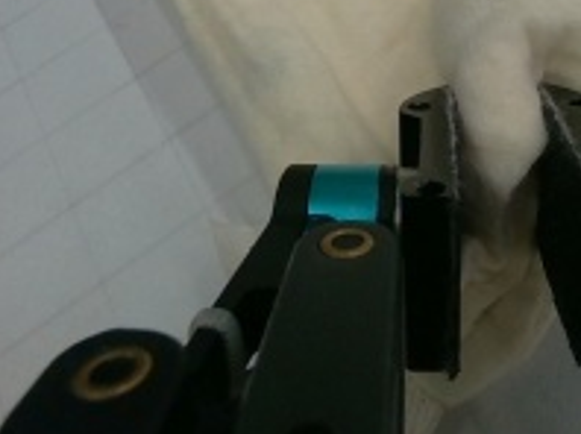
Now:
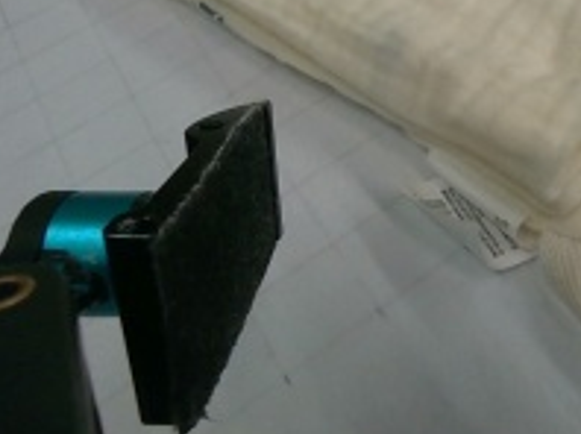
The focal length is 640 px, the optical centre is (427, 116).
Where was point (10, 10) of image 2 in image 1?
out of view
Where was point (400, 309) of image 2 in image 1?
hidden
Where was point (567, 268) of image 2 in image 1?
out of view
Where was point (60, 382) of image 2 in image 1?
on the gripper
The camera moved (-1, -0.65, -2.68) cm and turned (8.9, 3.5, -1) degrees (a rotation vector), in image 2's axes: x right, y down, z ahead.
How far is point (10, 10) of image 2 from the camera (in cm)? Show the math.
Same point in image 1: out of view, so can't triangulate
Depth by eye: about 21.5 cm
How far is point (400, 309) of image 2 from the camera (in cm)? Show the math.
Same point in image 1: hidden, so can't triangulate
Depth by eye: about 13.8 cm
